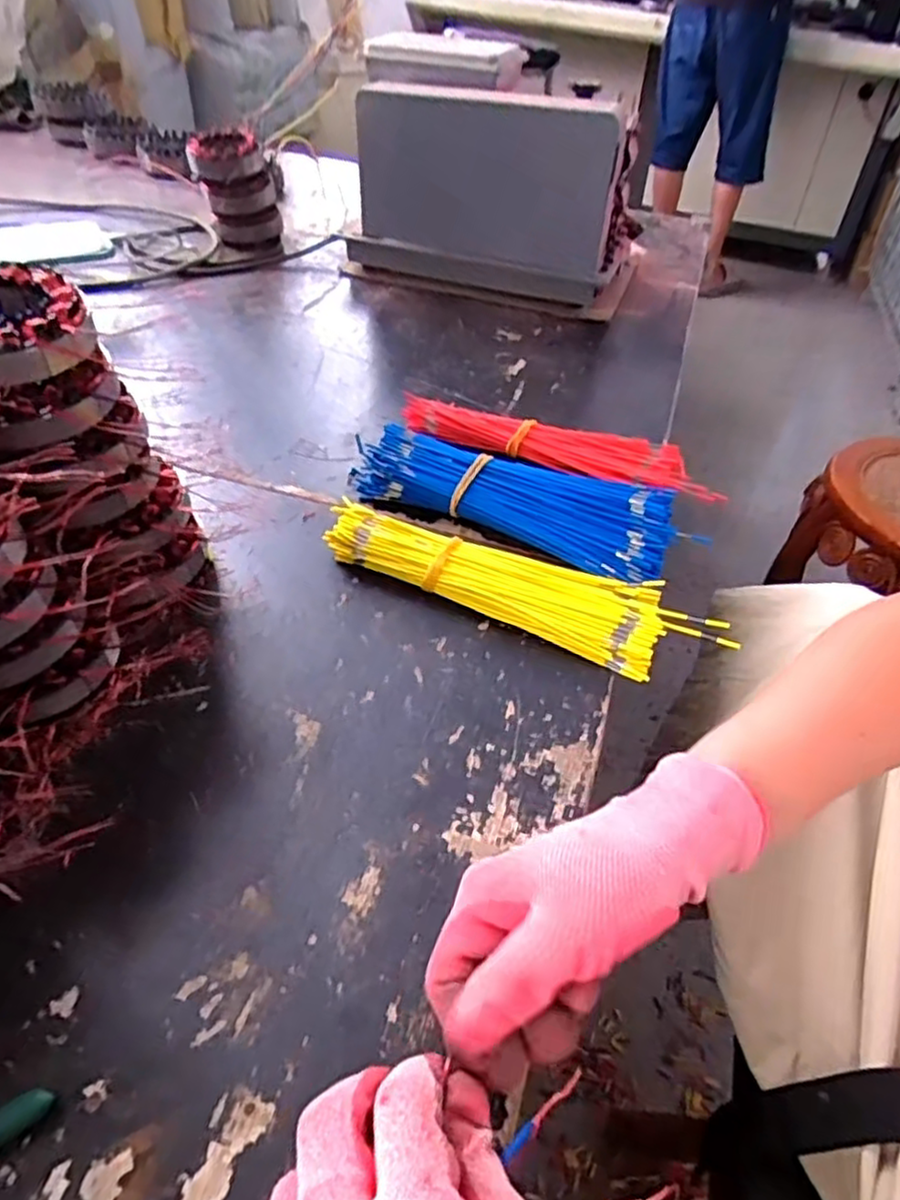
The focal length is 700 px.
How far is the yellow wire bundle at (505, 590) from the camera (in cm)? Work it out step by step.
Endpoints: (333, 506), (738, 645)
True size ≈ 29.7 cm
Size in the image = √((738 − 333)² + (645 − 506)²) = 428 px
Distance from the camera = focal length × true size / size in the image = 700 × 29.7 / 428 = 48.6 cm
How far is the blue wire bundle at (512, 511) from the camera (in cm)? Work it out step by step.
Endpoints: (356, 465), (671, 543)
True size ≈ 25.4 cm
Size in the image = √((671 − 356)² + (543 − 465)²) = 325 px
Distance from the camera = focal length × true size / size in the image = 700 × 25.4 / 325 = 54.7 cm
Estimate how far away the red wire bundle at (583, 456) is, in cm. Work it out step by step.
Endpoints: (408, 427), (720, 494)
True size ≈ 28.0 cm
Size in the image = √((720 − 408)² + (494 − 427)²) = 319 px
Distance from the camera = focal length × true size / size in the image = 700 × 28.0 / 319 = 61.4 cm
